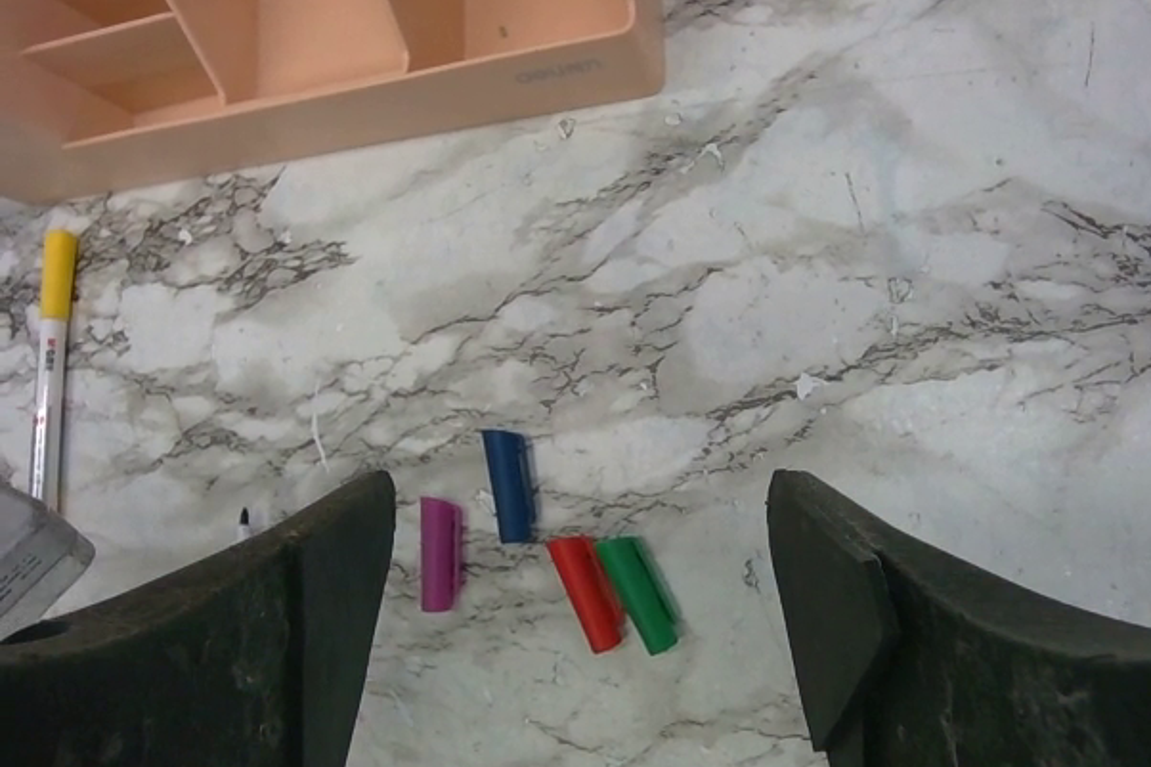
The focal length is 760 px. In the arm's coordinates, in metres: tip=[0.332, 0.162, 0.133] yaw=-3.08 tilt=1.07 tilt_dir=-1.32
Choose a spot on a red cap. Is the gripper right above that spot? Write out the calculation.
Red cap: at (576, 561)
Going straight down, the gripper lands at: (699, 496)
Offset right in the picture ≈ -0.041 m
Offset up in the picture ≈ -0.022 m
Picture right, in the arm's axes = (cos(yaw), sin(yaw)) = (cos(-3.08), sin(-3.08)) = (-0.998, -0.062)
Picture up, in the arm's axes = (-sin(yaw), cos(yaw)) = (0.062, -0.998)
Move = offset right * picture right + offset up * picture up = -0.041 * (-0.998, -0.062) + (-0.022) * (0.062, -0.998) = (0.040, 0.024) m
Goal = tip + move = (0.332, 0.162) + (0.040, 0.024) = (0.372, 0.186) m
Length of the move = sqrt(0.040^2 + 0.024^2) = 0.047 m
Lined up (within 0.02 m)? 0.047 >= 0.02, so no
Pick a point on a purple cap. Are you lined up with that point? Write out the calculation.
Purple cap: at (440, 515)
Going straight down, the gripper lands at: (699, 496)
Offset right in the picture ≈ -0.094 m
Offset up in the picture ≈ -0.006 m
Picture right, in the arm's axes = (cos(yaw), sin(yaw)) = (cos(-3.08), sin(-3.08)) = (-0.998, -0.062)
Picture up, in the arm's axes = (-sin(yaw), cos(yaw)) = (0.062, -0.998)
Move = offset right * picture right + offset up * picture up = -0.094 * (-0.998, -0.062) + (-0.006) * (0.062, -0.998) = (0.093, 0.012) m
Goal = tip + move = (0.332, 0.162) + (0.093, 0.012) = (0.425, 0.174) m
Length of the move = sqrt(0.093^2 + 0.012^2) = 0.094 m
Lined up (within 0.02 m)? 0.094 >= 0.02, so no
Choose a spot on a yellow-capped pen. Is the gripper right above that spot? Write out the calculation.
Yellow-capped pen: at (62, 245)
Going straight down, the gripper lands at: (699, 496)
Offset right in the picture ≈ -0.292 m
Offset up in the picture ≈ 0.117 m
Picture right, in the arm's axes = (cos(yaw), sin(yaw)) = (cos(-3.08), sin(-3.08)) = (-0.998, -0.062)
Picture up, in the arm's axes = (-sin(yaw), cos(yaw)) = (0.062, -0.998)
Move = offset right * picture right + offset up * picture up = -0.292 * (-0.998, -0.062) + 0.117 * (0.062, -0.998) = (0.299, -0.099) m
Goal = tip + move = (0.332, 0.162) + (0.299, -0.099) = (0.631, 0.063) m
Length of the move = sqrt(0.299^2 + (-0.099)^2) = 0.315 m
Lined up (within 0.02 m)? 0.315 >= 0.02, so no
